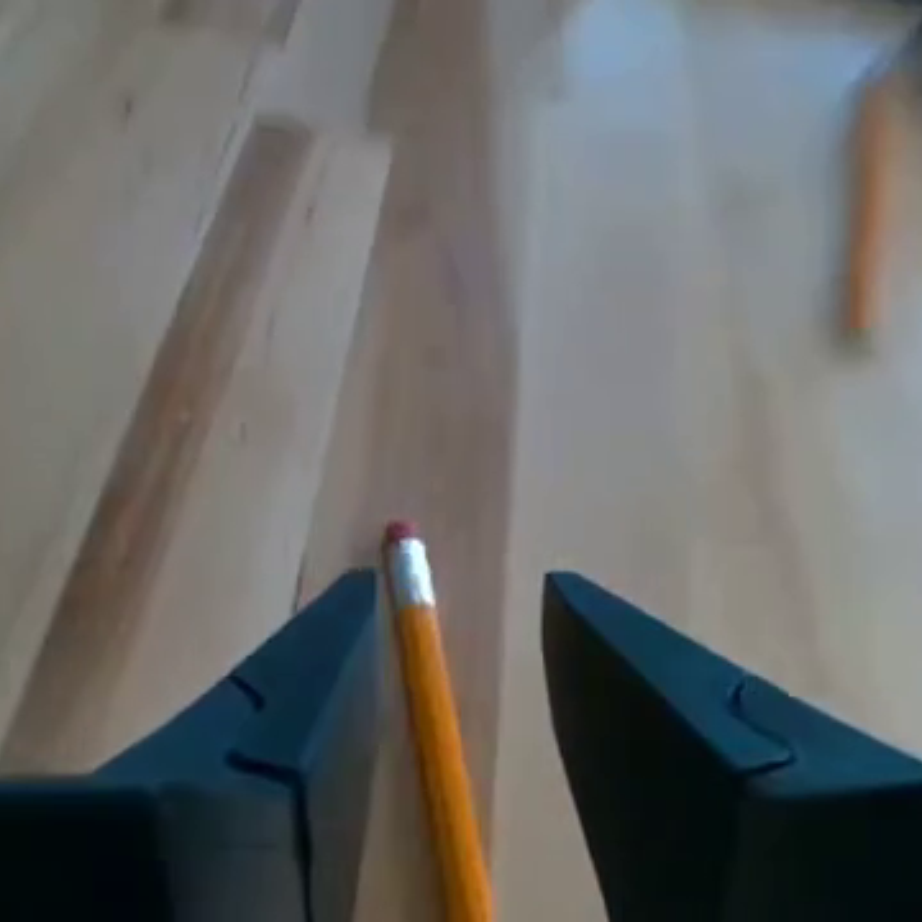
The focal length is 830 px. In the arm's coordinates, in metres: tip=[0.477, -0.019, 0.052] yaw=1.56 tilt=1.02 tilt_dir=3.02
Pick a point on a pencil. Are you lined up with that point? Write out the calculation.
Pencil: pixel (439, 718)
Spot straight below the gripper: (396, 743)
Error right in the image ≈ 0.008 m
Error up in the image ≈ 0.004 m
Image right, in the arm's axes = (cos(yaw), sin(yaw)) = (cos(1.56), sin(1.56)) = (0.011, 1.000)
Image up, in the arm's axes = (-sin(yaw), cos(yaw)) = (-1.000, 0.011)
Move = error right * image right + error up * image up = 0.008 * (0.011, 1.000) + 0.004 * (-1.000, 0.011) = (-0.004, 0.008) m
New position = tip + move = (0.477, -0.019) + (-0.004, 0.008) = (0.473, -0.011) m
Length of the move = sqrt((-0.004)^2 + 0.008^2) = 0.009 m
Lined up (within 0.02 m)? 0.009 < 0.02, so yes
